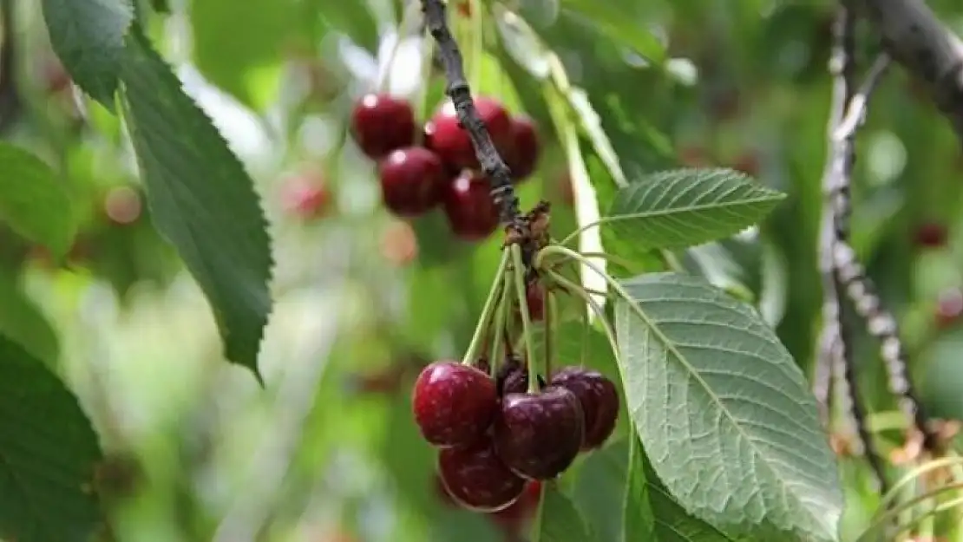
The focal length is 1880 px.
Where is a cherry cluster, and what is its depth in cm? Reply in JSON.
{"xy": [508, 426], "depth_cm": 45.3}
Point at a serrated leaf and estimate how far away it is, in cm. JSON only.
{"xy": [201, 200], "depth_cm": 53.6}
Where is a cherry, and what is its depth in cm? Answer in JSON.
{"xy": [540, 433], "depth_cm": 44.3}
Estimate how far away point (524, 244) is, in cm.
46.0
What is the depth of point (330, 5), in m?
0.80
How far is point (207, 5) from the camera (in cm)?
75.1
